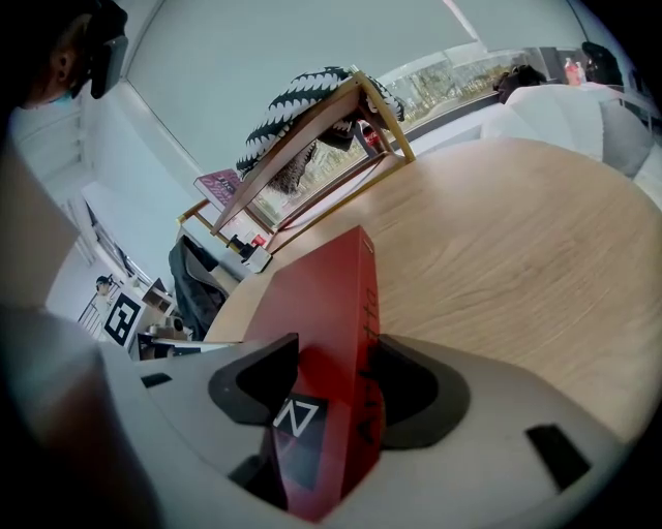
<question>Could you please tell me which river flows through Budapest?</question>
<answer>The Danube.</answer>
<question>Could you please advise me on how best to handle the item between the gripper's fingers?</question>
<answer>Grip its sides gently but firmly.</answer>
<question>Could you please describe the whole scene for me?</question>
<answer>A gripper with black fingers is holding a red, box-like object beside a round, light wooden table in a bright room. Beyond it are a wooden frame with a black-and-white patterned fabric draped on it, some white seating and a large window. A person wearing something dark on their head is partly visible at the upper left.</answer>
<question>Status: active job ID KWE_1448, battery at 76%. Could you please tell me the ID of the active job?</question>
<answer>The active job ID is KWE_1448.</answer>
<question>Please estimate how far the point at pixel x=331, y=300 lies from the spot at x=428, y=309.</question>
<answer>73 millimeters</answer>
